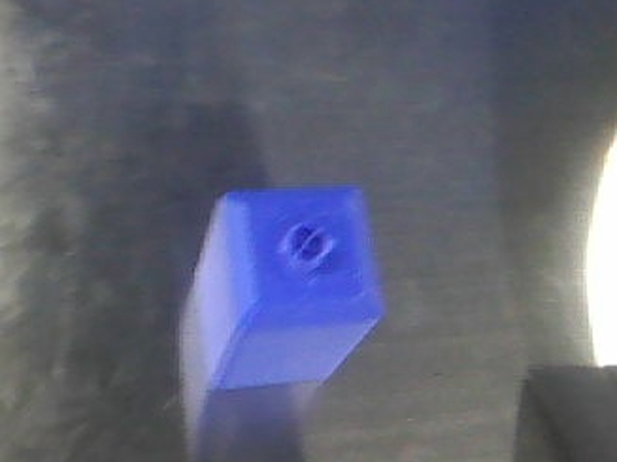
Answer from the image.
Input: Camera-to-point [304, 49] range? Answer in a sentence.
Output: Seen from the camera, point [304, 49] lies at a depth of 39.3 centimeters.
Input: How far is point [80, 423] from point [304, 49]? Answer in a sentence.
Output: The 3D distance between point [80, 423] and point [304, 49] comes to 18.0 centimeters.
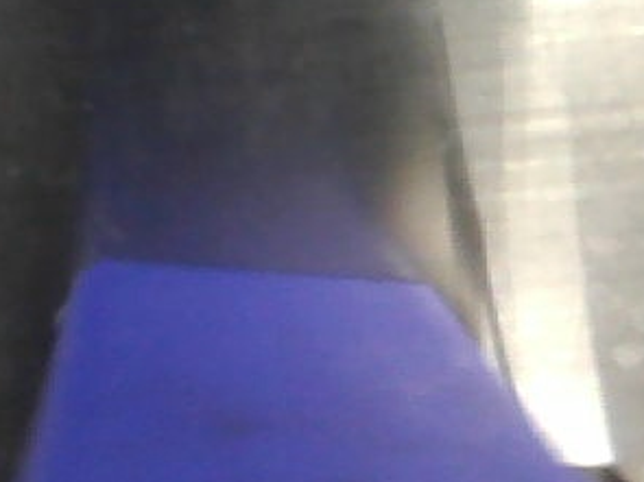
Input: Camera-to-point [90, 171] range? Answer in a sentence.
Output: Seen from the camera, point [90, 171] lies at a depth of 12.5 centimeters.
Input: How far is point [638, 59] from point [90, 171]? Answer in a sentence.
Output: The 3D distance between point [638, 59] and point [90, 171] comes to 6.7 centimeters.
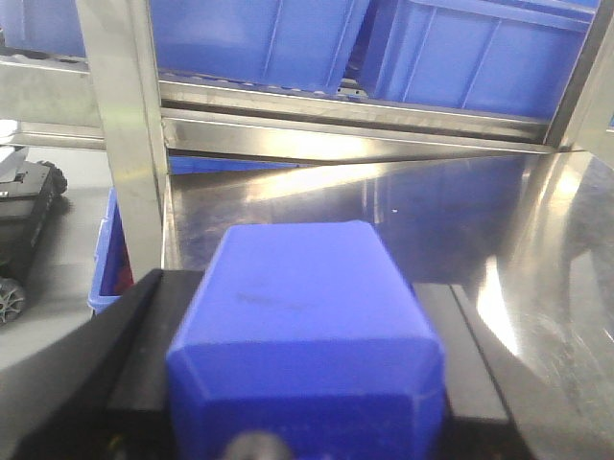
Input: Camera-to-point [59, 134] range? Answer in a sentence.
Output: Seen from the camera, point [59, 134] lies at a depth of 56.6 centimeters.
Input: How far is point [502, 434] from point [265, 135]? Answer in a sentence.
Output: The 3D distance between point [502, 434] and point [265, 135] comes to 53.3 centimeters.
